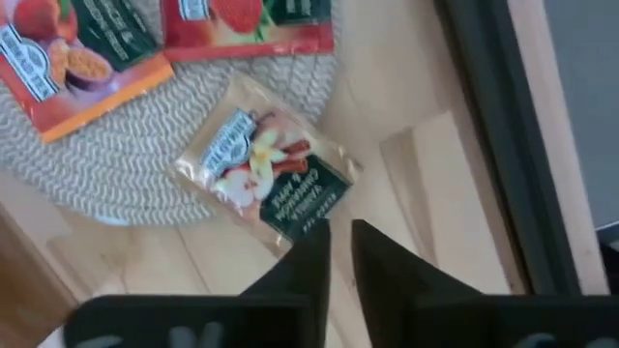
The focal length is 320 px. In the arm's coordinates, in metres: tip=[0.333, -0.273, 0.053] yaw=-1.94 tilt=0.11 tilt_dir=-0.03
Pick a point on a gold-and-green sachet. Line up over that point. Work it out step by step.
Gold-and-green sachet: at (266, 174)
Spot straight below the gripper: (336, 188)
Gap right in the picture: about -0.034 m
Gap up in the picture: about 0.007 m
Picture right, in the arm's axes = (cos(yaw), sin(yaw)) = (cos(-1.94), sin(-1.94)) = (-0.361, -0.933)
Picture up, in the arm's axes = (-sin(yaw), cos(yaw)) = (0.933, -0.361)
Move = gap right * picture right + gap up * picture up = -0.034 * (-0.361, -0.933) + 0.007 * (0.933, -0.361) = (0.019, 0.029) m
New position = tip + move = (0.333, -0.273) + (0.019, 0.029) = (0.352, -0.244) m
Distance to move = sqrt(0.019^2 + 0.029^2) = 0.035 m
Lined up already (within 0.02 m)? 0.035 >= 0.02, so no
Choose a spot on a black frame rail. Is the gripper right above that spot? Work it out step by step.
Black frame rail: at (484, 126)
Spot straight below the gripper: (336, 188)
Gap right in the picture: about 0.076 m
Gap up in the picture: about 0.030 m
Picture right, in the arm's axes = (cos(yaw), sin(yaw)) = (cos(-1.94), sin(-1.94)) = (-0.361, -0.933)
Picture up, in the arm's axes = (-sin(yaw), cos(yaw)) = (0.933, -0.361)
Move = gap right * picture right + gap up * picture up = 0.076 * (-0.361, -0.933) + 0.030 * (0.933, -0.361) = (0.001, -0.082) m
New position = tip + move = (0.333, -0.273) + (0.001, -0.082) = (0.334, -0.355) m
Distance to move = sqrt(0.001^2 + (-0.082)^2) = 0.082 m
Lined up (within 0.02 m)? 0.082 >= 0.02, so no
